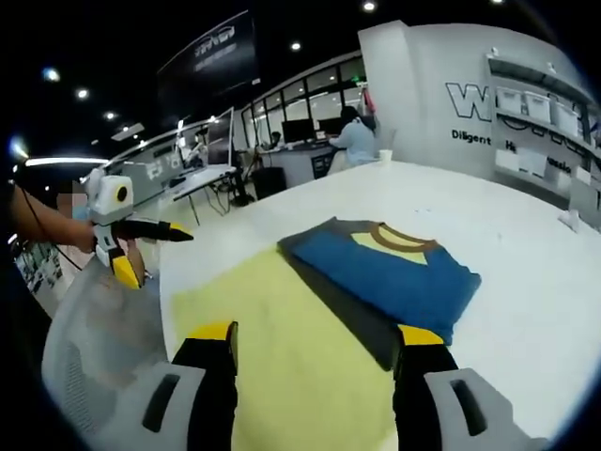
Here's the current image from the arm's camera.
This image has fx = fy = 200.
From where the picture was taken, point (x=321, y=372) is about 17 cm away.
The distance from point (x=356, y=122) to point (x=159, y=143) is 532 cm.
From the look of it, point (x=366, y=187) is 65 cm from the camera.
The distance from the camera to point (x=179, y=307) comes out to 27 cm.
The distance between the lens and point (x=356, y=122) is 189 cm.
Along the camera's viewing axis, point (x=161, y=310) is 27 cm out.
In the real scene, point (x=179, y=307) and point (x=161, y=310) are separated by 5 cm, point to point.
Point (x=312, y=101) appears at a camera distance of 370 cm.
